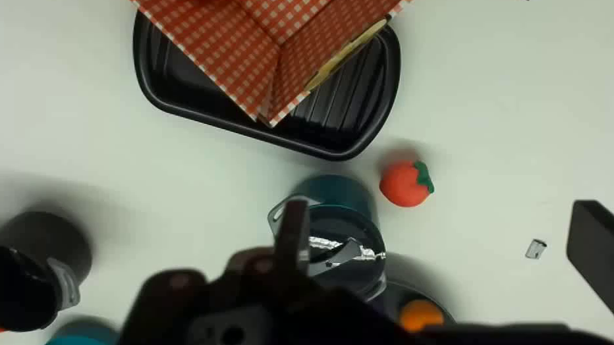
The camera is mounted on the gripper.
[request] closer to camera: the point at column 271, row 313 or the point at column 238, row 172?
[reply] Comparing the point at column 271, row 313 with the point at column 238, row 172, the nearer to the camera is the point at column 271, row 313.
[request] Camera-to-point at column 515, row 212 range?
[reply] In camera coordinates, the point at column 515, row 212 has a depth of 55.2 cm.
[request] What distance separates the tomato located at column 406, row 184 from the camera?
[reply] The tomato located at column 406, row 184 has a depth from the camera of 50.0 cm.
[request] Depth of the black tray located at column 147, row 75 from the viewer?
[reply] The black tray located at column 147, row 75 is at a depth of 49.0 cm.
